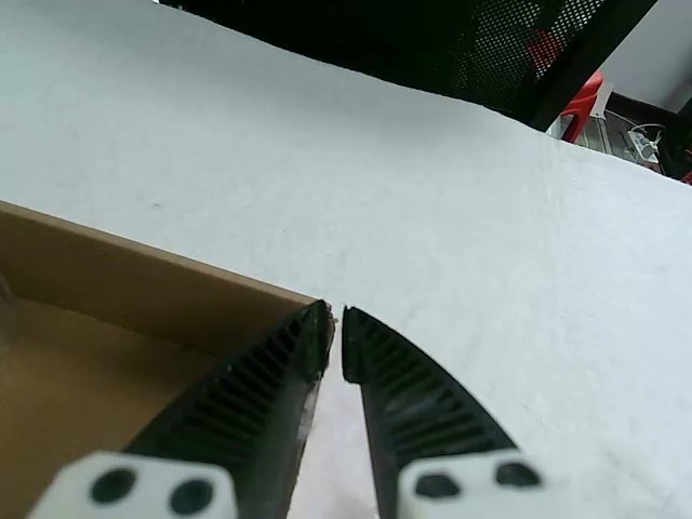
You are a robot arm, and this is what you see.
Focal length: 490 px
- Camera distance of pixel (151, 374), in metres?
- 0.193 metres
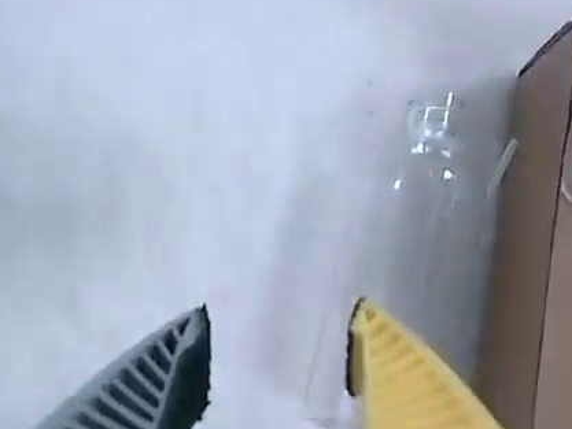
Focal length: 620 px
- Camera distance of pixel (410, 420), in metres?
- 0.096 metres
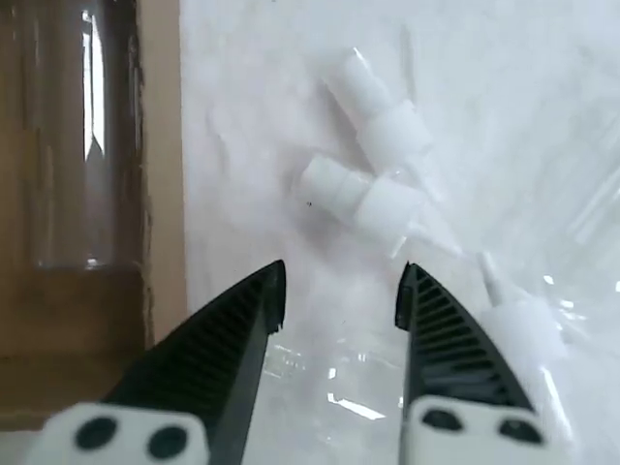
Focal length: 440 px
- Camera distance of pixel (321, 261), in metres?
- 0.167 metres
